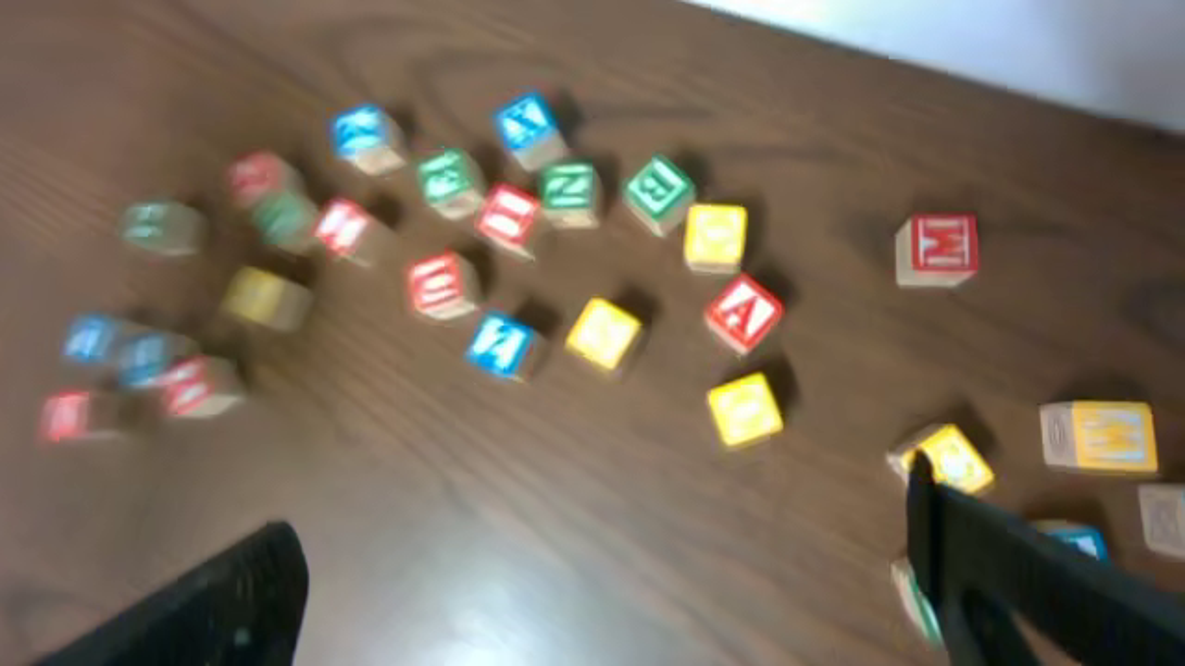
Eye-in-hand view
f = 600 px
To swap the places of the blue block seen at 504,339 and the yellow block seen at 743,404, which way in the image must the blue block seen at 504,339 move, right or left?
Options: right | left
right
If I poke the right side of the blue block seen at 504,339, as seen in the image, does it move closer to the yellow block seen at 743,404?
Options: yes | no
no
